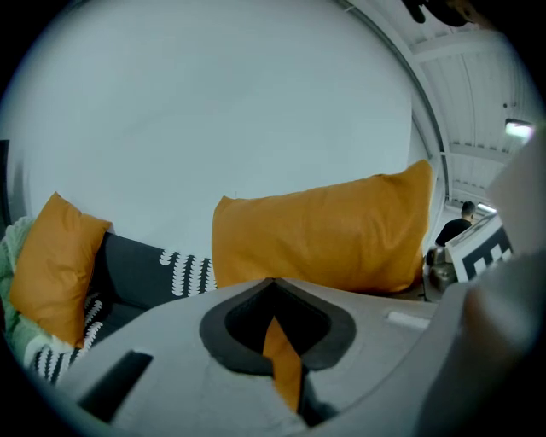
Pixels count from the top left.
How far is the point at (201, 131) from me, looking through this camera?
0.376 metres.
How far is the point at (254, 168) from me, looking through this camera?
0.473 metres.
The point at (199, 155) — depth?
0.400 metres.
